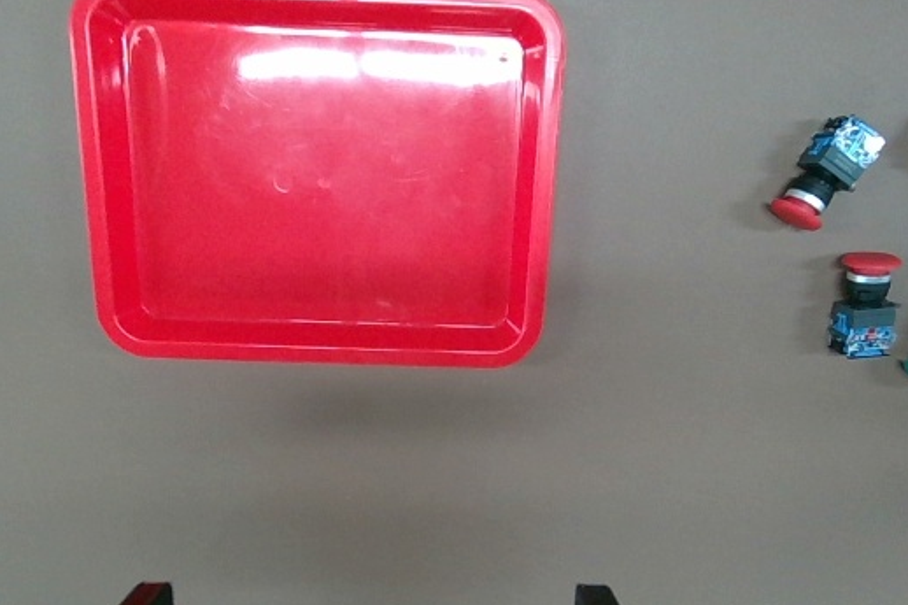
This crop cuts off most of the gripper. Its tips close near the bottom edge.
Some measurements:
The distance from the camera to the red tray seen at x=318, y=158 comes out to 50.3 cm.
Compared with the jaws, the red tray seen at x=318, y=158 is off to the left.
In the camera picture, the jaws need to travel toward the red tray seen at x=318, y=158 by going up.
